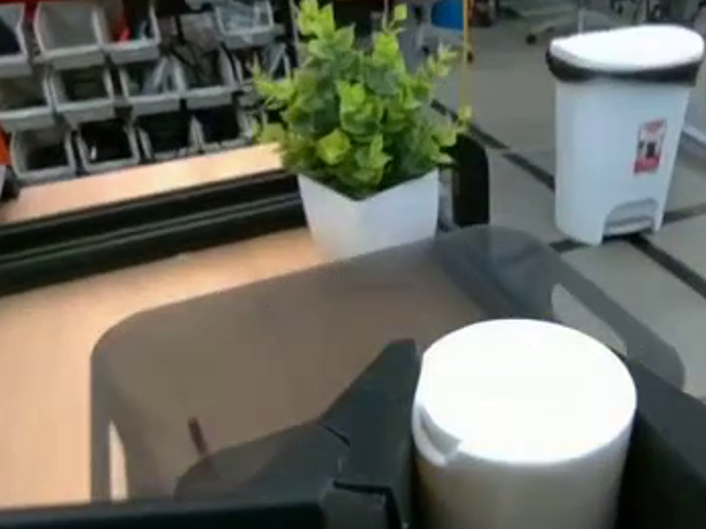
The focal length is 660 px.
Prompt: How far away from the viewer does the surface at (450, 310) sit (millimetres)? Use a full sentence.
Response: From the viewpoint of this photo, the surface at (450, 310) is 329 millimetres away.

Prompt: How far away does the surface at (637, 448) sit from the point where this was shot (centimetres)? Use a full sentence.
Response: The surface at (637, 448) has a depth from the camera of 7.3 centimetres.

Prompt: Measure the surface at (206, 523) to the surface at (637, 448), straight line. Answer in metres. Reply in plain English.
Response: Straight-line distance, the surface at (206, 523) to the surface at (637, 448): 0.055 metres.

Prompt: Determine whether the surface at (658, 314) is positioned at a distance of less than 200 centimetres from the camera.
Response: Yes.

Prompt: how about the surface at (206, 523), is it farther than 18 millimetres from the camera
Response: Yes.

